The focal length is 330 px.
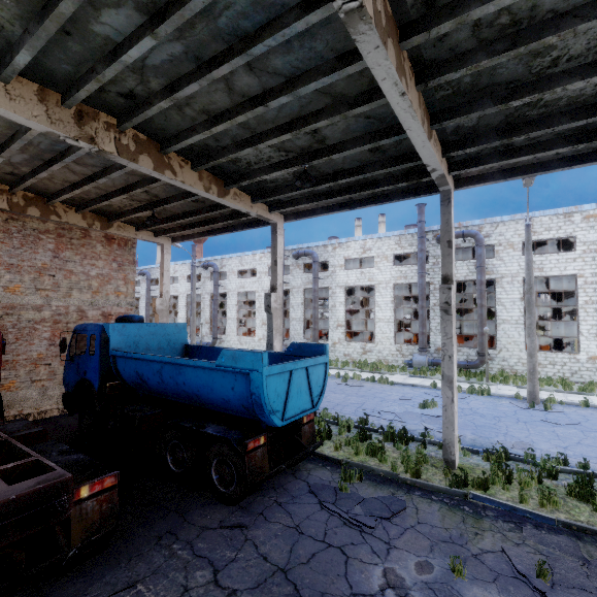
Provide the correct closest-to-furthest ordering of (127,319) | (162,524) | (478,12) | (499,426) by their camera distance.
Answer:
(478,12)
(162,524)
(127,319)
(499,426)

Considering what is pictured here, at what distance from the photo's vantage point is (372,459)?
30.7 ft

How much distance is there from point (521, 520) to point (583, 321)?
20.7 m

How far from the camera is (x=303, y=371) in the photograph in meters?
7.79

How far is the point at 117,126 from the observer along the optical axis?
7.38 metres

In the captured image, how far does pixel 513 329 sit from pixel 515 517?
2023cm

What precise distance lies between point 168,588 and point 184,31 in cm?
847

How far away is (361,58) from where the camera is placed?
5.44m

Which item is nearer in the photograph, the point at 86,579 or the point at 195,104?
the point at 86,579

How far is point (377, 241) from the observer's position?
1156 inches

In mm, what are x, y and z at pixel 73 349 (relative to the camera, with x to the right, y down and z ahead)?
(-9347, 2102, 13394)

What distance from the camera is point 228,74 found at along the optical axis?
6148 mm

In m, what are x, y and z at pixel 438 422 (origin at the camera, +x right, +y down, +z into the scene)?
(5.32, 4.71, 12.72)

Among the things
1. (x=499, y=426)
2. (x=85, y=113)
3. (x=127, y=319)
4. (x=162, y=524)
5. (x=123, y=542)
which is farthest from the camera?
(x=499, y=426)

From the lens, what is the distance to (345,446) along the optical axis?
33.5 feet

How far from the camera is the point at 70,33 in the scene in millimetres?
5079

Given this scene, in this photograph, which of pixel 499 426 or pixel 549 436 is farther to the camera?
pixel 499 426

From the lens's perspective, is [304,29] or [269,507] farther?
[269,507]

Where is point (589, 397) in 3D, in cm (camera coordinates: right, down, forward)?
(1488, 508, 1739)

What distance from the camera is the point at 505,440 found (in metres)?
10.9

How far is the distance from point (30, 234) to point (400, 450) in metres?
15.2

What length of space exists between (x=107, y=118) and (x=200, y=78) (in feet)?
9.28

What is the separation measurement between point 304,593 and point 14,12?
9.37 m
